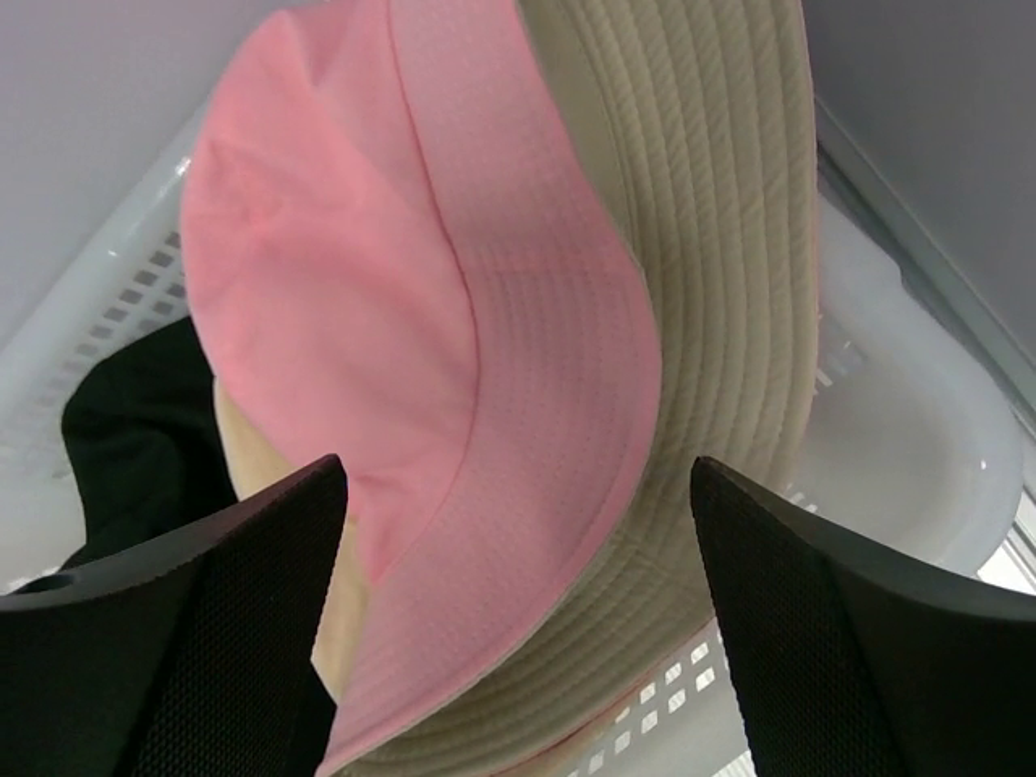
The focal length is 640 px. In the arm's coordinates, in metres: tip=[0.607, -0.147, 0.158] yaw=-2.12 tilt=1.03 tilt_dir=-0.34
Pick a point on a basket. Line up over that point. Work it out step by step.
Basket: at (931, 470)
Where the gripper would land: (540, 460)
Offset right in the picture ≈ 0.103 m
Offset up in the picture ≈ -0.003 m
Picture right, in the arm's axes = (cos(yaw), sin(yaw)) = (cos(-2.12), sin(-2.12)) = (-0.522, -0.853)
Picture up, in the arm's axes = (-sin(yaw), cos(yaw)) = (0.853, -0.522)
Move = offset right · picture right + offset up · picture up = 0.103 · (-0.522, -0.853) + (-0.003) · (0.853, -0.522) = (-0.056, -0.086) m
Goal = tip + move = (0.607, -0.147) + (-0.056, -0.086) = (0.551, -0.233) m
Length of the move = √((-0.056)² + (-0.086)²) = 0.103 m
Lined up before the move (within 0.02 m)? 0.103 ≥ 0.02, so no
